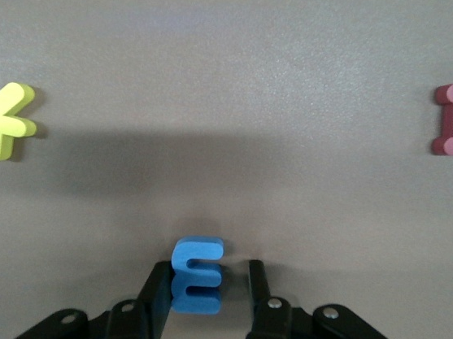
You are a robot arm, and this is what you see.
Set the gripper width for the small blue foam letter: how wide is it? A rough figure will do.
2 centimeters

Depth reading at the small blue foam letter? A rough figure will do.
15 centimeters

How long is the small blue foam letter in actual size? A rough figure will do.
4 centimeters

